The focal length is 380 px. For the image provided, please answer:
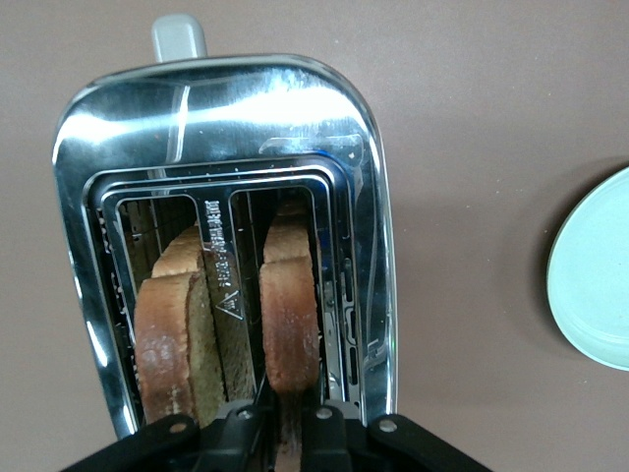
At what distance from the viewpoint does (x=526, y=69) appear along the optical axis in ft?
1.008

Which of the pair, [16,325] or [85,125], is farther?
[16,325]

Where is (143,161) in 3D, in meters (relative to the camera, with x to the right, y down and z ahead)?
(-0.074, -0.033, 0.161)

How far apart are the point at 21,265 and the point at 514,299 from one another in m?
0.489

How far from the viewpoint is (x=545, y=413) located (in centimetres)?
39.0

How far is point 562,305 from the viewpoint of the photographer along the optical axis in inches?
13.52

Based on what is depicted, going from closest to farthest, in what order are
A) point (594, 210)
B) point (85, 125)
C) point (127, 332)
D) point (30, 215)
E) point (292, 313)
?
1. point (292, 313)
2. point (85, 125)
3. point (127, 332)
4. point (594, 210)
5. point (30, 215)

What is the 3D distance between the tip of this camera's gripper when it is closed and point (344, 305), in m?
0.041

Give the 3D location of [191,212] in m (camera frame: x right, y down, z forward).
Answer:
(-0.066, -0.014, 0.197)

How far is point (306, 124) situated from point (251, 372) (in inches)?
4.84

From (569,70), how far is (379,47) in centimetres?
15.4

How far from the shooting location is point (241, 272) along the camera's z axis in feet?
0.585

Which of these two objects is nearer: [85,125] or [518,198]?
[85,125]

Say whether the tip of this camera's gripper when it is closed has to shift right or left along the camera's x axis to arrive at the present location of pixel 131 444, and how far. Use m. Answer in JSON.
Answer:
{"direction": "left", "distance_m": 0.040}

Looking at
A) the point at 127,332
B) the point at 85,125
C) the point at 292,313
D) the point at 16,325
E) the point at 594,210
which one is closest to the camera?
the point at 292,313

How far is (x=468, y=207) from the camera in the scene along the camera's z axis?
0.339 metres

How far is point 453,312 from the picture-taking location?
36.7cm

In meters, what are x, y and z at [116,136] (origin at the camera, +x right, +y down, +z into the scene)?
(-0.085, -0.044, 0.159)

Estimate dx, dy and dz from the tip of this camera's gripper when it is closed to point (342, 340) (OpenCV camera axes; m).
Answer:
(0.022, -0.014, 0.018)

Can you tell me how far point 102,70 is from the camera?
32.9 centimetres

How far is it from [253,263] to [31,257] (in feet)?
1.050

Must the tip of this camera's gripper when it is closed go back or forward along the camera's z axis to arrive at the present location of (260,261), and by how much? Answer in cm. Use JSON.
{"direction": "forward", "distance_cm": 2.9}

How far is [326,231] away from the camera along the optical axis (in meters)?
0.168

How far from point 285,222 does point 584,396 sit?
0.387m

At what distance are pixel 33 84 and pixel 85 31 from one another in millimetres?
69

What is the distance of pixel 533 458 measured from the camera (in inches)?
15.96
